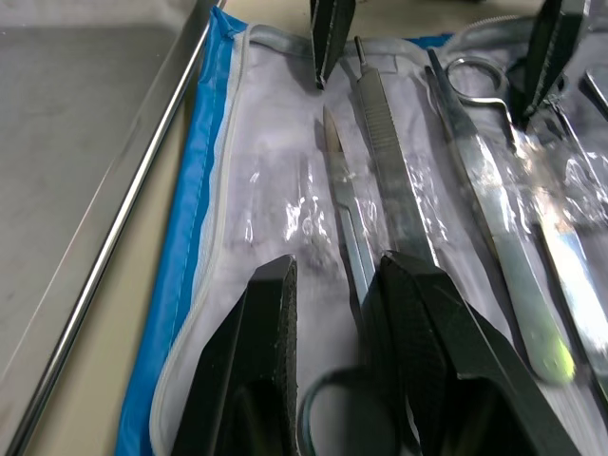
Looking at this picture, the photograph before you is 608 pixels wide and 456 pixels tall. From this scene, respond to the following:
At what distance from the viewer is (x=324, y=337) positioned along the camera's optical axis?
0.094 meters

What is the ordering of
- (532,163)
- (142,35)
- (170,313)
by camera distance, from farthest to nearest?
(142,35)
(532,163)
(170,313)

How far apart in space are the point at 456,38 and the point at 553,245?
0.095m

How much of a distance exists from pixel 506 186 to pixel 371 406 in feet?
0.252

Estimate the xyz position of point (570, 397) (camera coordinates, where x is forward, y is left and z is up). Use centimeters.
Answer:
(8.4, -6.0, -3.9)

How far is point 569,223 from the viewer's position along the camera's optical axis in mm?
106

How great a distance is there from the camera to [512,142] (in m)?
0.124

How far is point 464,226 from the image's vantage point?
0.353 ft

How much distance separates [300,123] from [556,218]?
8.6 cm

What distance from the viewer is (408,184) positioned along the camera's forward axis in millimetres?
116

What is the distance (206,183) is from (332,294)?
53 millimetres

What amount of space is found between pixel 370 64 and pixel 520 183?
7.5 centimetres

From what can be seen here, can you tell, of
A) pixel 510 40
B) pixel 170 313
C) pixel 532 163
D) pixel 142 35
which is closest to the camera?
pixel 170 313

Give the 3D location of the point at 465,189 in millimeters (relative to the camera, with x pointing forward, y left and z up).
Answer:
(115, -49, 12)

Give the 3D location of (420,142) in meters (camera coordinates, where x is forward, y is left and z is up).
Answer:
(0.125, -0.039, 0.028)

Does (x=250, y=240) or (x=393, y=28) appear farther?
(x=393, y=28)

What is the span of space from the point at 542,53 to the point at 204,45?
0.122 m

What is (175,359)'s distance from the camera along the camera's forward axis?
87 mm

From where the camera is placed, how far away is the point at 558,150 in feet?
0.395

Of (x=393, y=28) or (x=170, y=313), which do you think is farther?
(x=393, y=28)

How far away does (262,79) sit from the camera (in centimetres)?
14.7

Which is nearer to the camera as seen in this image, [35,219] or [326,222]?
[326,222]

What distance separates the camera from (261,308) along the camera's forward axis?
70 mm
